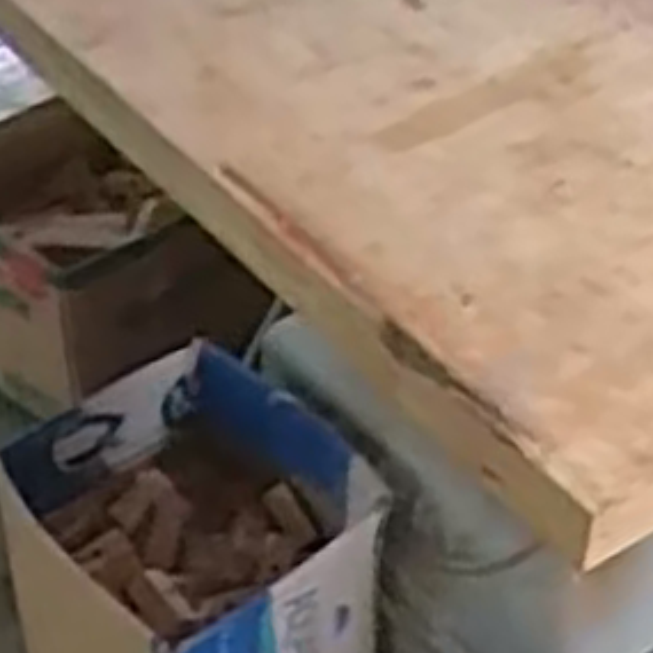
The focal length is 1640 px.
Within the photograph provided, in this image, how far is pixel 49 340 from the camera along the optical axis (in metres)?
1.794

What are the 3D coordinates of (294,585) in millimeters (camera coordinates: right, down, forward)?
(-26, 214, 1355)

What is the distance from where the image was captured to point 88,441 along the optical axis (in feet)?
4.966

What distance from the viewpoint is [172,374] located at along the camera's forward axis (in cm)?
155.5

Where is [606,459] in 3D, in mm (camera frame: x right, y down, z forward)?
(127, 61, 740)

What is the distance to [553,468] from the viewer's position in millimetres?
742

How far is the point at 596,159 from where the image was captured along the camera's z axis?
924 millimetres

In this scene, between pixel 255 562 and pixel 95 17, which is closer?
pixel 95 17

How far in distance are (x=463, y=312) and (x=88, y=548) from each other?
0.746 meters

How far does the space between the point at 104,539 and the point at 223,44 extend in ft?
1.957

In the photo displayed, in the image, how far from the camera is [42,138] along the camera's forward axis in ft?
6.287

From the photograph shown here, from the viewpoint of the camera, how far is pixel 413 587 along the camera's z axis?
1465 mm

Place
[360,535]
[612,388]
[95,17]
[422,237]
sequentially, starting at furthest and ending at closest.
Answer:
[360,535] > [95,17] > [422,237] > [612,388]

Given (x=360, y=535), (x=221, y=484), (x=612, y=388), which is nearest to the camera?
(x=612, y=388)

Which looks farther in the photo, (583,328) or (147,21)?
(147,21)

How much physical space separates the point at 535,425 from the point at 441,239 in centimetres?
14.1

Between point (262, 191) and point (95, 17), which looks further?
point (95, 17)

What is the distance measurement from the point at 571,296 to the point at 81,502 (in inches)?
32.23

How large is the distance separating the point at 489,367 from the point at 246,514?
781 mm

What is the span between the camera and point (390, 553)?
4.780 feet

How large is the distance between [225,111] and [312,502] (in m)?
0.625

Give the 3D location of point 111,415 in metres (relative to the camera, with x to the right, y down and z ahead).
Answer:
(-0.194, 0.081, 1.509)

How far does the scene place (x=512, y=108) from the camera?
966mm
